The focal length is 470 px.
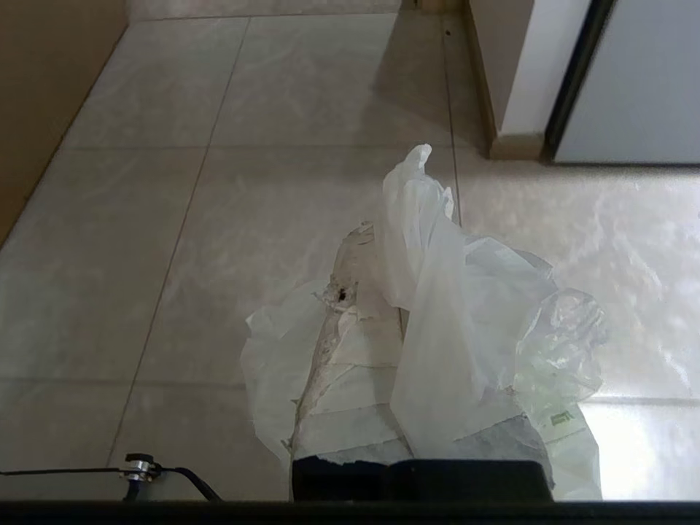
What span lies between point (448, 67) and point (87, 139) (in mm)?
982

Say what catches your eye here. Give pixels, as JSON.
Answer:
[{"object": "trash bag", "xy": [467, 327]}]

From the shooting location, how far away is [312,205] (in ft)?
3.441

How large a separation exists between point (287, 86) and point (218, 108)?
0.198 meters

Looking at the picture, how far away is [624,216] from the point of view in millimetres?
982

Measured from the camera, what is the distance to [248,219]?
1.038m

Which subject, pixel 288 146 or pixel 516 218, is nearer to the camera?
pixel 516 218

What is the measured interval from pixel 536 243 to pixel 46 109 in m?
1.199

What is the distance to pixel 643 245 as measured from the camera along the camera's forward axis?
0.940m

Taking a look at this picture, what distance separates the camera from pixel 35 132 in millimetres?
1133

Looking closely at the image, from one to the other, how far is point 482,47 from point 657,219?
23.38 inches

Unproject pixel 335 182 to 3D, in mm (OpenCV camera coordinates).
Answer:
(-35, -182, 1085)

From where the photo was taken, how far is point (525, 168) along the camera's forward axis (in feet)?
3.527

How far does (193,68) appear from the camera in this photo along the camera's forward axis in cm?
137.4

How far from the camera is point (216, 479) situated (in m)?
0.741

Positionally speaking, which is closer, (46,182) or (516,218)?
(516,218)

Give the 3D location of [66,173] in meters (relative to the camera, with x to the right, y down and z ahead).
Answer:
(-0.698, -0.220, 1.161)
